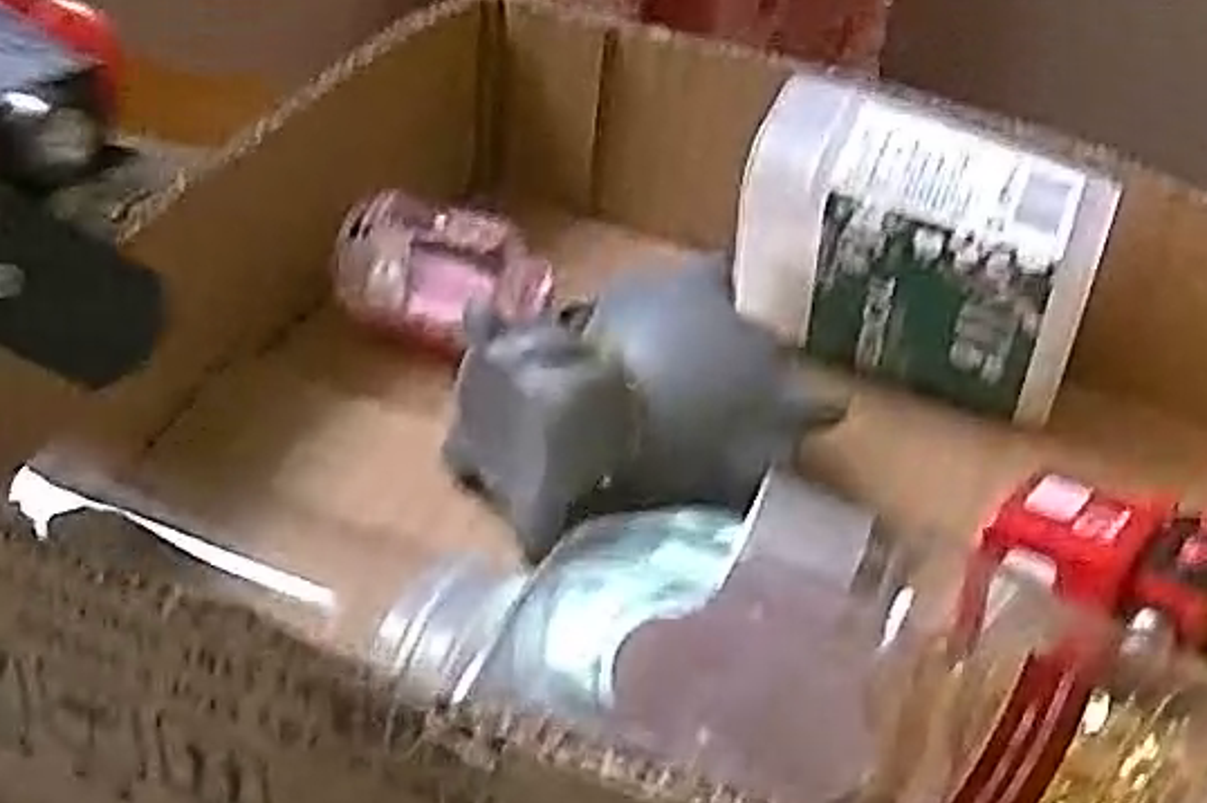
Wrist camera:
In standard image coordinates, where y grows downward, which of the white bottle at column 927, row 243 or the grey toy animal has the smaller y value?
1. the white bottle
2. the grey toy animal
1
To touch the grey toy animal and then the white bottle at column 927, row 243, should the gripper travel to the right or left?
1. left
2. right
2
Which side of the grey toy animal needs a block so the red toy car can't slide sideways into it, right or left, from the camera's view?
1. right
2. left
1
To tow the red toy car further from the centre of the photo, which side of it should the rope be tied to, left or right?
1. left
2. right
2
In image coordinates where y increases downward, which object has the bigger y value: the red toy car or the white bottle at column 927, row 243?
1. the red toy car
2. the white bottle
1
